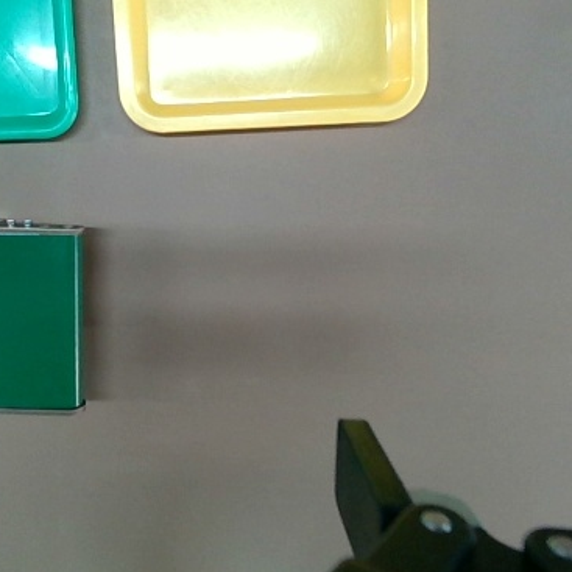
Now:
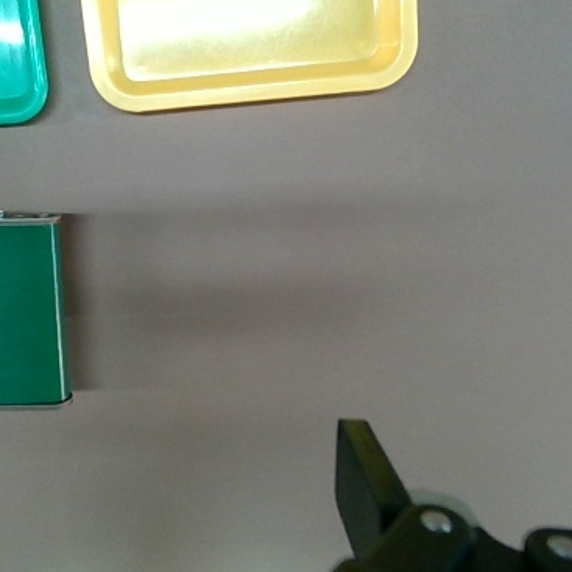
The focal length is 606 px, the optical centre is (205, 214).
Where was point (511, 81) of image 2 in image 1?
[514, 120]
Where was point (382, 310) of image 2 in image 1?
[387, 334]
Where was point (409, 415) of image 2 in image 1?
[410, 438]
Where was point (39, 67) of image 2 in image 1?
[71, 87]
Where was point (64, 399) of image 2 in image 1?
[78, 406]
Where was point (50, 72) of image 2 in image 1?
[80, 93]
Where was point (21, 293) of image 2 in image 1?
[42, 300]
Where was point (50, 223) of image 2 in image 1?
[74, 234]
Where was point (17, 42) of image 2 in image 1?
[51, 64]
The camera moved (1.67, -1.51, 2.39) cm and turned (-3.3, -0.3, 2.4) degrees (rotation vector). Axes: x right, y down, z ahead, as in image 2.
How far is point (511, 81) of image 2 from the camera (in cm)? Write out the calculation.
In image 1: (514, 120)
Lens distortion: small
Corrected for the turn = (514, 120) rotated by (3.3, 0.3, -2.4) degrees = (517, 70)
Parallax in y = 70 - 81 = -11 px
Pixels from centre = 70 - 214 = -144 px
Depth = (focal length * move down - pixels from centre * move ahead) / parallax = (606 * (-1.51) - (-144) * 2.39) / (-11) = (-915.06 - (-344.16)) / (-11) = -570.9 / (-11) = 51.9 cm
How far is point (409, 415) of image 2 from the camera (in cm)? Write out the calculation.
In image 1: (410, 438)
Lens distortion: small
Corrected for the turn = (410, 438) rotated by (3.3, 0.3, -2.4) degrees = (418, 391)
Parallax in y = 391 - 415 = -24 px
Pixels from centre = 391 - 214 = 177 px
Depth = (focal length * move down - pixels from centre * move ahead) / parallax = (606 * (-1.51) - 177 * 2.39) / (-24) = (-915.06 - 423.03) / (-24) = -1338.09 / (-24) = 55.8 cm
